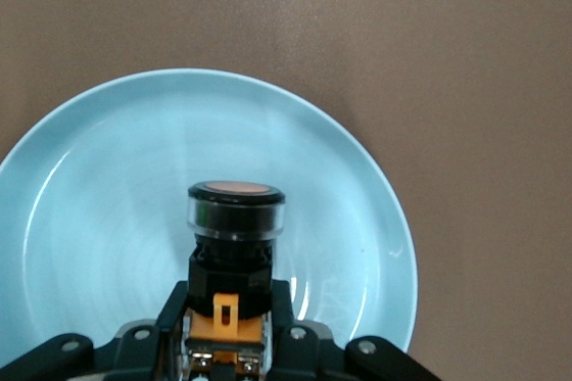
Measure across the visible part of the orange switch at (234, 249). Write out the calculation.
True size ≈ 2.7 cm
Opposite edges: (195, 249), (272, 250)
Size in the image = √((272 - 195)² + (250 - 249)²) = 77 px
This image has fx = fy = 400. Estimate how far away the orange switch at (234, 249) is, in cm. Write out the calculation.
Depth = focal length × true size / size in the image = 400 × 2.7 / 77 = 14.0 cm
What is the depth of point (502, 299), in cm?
18.5
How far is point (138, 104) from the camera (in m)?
0.160
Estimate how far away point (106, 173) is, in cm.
17.0
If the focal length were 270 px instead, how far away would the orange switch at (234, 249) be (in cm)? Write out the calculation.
Depth = focal length × true size / size in the image = 270 × 2.7 / 77 = 9.5 cm
